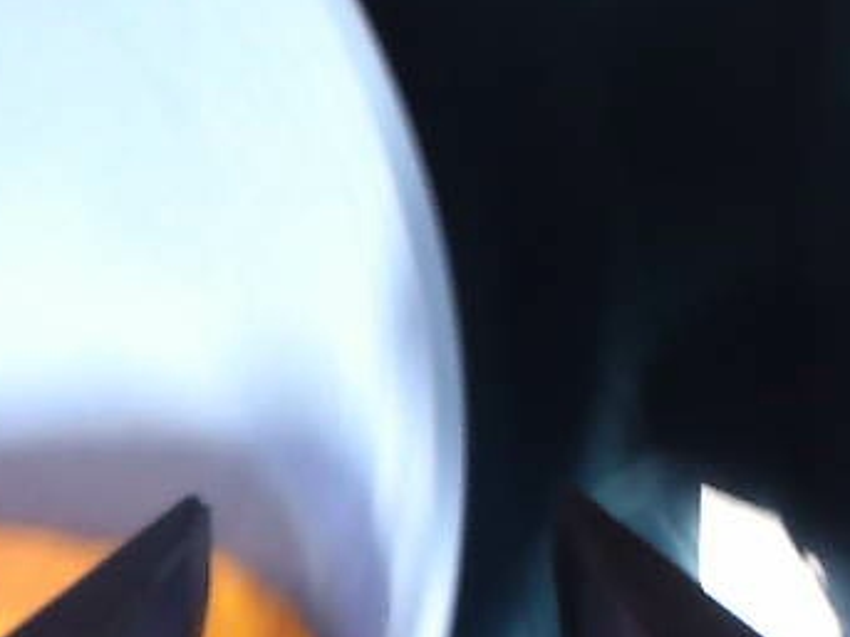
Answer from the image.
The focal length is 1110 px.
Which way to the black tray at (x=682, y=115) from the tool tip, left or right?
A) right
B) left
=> A)
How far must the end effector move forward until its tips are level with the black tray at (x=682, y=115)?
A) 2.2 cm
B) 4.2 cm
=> A)
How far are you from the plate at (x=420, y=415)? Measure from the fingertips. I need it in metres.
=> 0.022 m.
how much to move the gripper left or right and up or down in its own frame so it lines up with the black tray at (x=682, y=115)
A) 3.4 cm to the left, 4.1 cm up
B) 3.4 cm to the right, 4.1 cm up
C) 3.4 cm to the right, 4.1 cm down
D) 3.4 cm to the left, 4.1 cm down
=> B)
